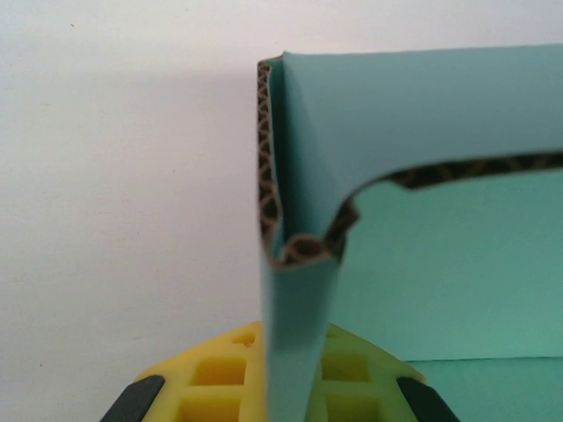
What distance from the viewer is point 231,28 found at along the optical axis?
257 millimetres

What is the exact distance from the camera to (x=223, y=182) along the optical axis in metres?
0.20

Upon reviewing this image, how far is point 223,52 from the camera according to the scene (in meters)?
0.25

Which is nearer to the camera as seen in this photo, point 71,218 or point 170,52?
point 71,218

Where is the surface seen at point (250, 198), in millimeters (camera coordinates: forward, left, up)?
(206, 17, 8)

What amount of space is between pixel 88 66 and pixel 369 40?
0.22 meters

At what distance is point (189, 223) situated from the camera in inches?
7.51

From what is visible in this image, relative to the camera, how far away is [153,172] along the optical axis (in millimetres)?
197

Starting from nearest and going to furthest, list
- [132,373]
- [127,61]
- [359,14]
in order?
1. [132,373]
2. [127,61]
3. [359,14]

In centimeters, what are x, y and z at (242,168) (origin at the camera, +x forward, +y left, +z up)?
(21.3, 2.2, 2.6)

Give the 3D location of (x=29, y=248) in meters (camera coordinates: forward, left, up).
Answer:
(0.166, 0.121, -0.018)

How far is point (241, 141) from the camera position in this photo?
22.0 cm

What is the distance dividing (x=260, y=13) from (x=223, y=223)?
0.593 ft

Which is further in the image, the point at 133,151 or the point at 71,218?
the point at 133,151

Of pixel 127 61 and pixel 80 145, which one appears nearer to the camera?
pixel 80 145

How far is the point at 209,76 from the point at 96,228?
0.408ft

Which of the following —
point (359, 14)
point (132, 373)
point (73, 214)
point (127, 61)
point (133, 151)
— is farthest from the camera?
point (359, 14)

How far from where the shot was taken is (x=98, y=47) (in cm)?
22.1

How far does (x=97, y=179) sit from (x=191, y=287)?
0.258 ft

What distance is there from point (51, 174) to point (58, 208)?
2.1 cm

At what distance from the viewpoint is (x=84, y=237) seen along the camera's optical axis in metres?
0.17

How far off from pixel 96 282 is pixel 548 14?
51.5 centimetres

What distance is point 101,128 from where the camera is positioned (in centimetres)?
20.0
